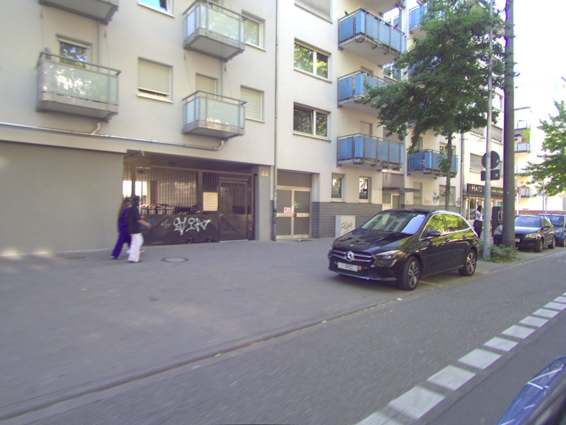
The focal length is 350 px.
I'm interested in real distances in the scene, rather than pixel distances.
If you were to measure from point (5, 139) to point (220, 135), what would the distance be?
6.30 meters

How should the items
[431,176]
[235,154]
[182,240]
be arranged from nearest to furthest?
[182,240], [235,154], [431,176]

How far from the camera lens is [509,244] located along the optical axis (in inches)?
545

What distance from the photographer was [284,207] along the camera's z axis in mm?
15460

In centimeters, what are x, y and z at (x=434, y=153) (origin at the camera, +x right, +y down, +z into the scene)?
(862, -322, 2068)

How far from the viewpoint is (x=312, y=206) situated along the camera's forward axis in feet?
54.6

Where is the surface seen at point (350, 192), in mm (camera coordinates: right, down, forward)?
(3352, -958, 17863)

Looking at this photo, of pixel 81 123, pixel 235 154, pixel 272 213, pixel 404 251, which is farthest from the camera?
pixel 272 213

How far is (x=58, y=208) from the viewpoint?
9.38m

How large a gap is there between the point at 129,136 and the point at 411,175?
54.8ft

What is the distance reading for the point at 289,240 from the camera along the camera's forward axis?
47.5 ft

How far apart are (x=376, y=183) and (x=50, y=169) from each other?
15.3m

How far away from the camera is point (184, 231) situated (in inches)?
478

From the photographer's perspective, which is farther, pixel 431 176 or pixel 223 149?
pixel 431 176

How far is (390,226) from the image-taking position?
29.5 ft

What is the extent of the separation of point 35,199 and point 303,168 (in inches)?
402

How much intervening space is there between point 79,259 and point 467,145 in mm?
26733

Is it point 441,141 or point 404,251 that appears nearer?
point 404,251

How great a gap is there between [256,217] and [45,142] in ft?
25.5

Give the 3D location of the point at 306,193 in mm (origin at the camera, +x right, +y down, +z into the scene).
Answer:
(1079, -828, 16462)

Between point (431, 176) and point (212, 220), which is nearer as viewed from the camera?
point (212, 220)

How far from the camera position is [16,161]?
343 inches

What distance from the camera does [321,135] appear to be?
16.7m
